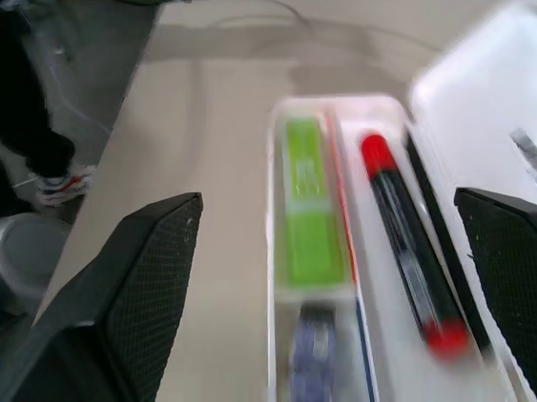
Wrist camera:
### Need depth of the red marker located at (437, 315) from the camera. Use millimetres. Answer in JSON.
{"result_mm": 160}

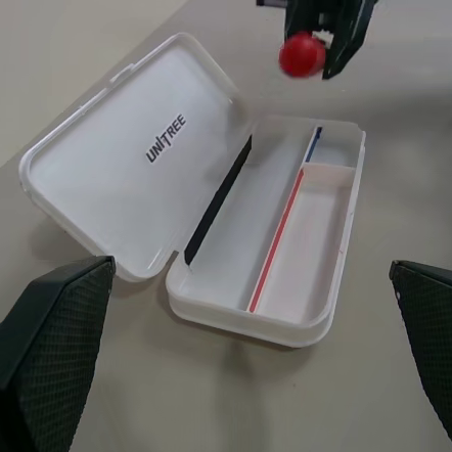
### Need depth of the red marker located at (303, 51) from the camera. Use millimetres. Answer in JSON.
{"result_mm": 207}

